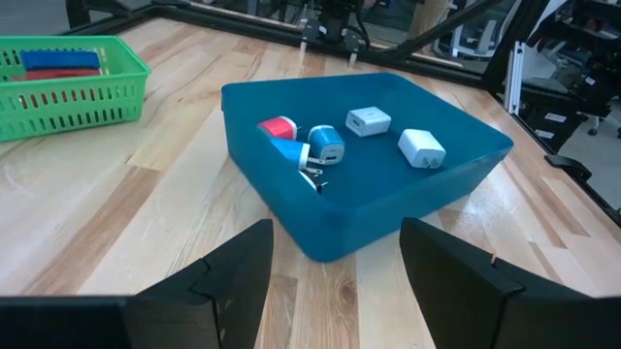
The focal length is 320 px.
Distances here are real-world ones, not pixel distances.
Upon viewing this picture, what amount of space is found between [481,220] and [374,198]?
0.117 metres

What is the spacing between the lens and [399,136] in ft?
1.417

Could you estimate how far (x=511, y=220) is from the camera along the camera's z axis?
0.336 meters

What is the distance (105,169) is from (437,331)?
0.969 feet

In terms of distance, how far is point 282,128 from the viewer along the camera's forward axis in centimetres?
33.2

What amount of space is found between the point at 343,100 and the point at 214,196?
0.682 ft

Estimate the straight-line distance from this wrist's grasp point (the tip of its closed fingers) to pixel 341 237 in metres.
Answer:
0.113

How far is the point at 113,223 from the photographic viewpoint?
0.768 ft

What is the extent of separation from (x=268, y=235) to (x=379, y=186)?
0.255 m

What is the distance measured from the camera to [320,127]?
340 mm

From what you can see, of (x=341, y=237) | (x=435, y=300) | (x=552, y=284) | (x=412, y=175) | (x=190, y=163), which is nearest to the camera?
(x=552, y=284)

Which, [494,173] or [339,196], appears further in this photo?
[494,173]

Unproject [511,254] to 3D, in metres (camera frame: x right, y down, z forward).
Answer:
(0.189, 0.073, 0.294)

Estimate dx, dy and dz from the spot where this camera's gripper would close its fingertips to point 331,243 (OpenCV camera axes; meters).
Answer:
(0.003, 0.028, 0.116)

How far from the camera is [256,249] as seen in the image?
0.273 feet

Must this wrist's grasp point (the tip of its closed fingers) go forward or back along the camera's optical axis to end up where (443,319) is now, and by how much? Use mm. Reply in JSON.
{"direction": "back", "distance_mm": 31}

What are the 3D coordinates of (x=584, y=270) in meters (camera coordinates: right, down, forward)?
(0.260, 0.089, 0.297)

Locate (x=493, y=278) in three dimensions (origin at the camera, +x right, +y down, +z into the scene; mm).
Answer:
(37, 21, 63)

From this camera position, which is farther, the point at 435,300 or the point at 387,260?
the point at 387,260

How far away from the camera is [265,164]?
25.3 centimetres

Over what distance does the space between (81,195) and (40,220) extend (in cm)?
3.2

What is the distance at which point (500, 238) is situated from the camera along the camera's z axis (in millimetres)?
307

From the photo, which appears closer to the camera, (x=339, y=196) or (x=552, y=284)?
(x=552, y=284)

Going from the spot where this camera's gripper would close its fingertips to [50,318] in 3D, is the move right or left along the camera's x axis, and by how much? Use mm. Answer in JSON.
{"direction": "left", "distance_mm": 40}

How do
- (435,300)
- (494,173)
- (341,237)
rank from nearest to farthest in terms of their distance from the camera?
(435,300) < (341,237) < (494,173)

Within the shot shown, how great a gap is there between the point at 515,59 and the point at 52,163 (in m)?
0.772

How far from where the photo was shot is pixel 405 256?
0.102m
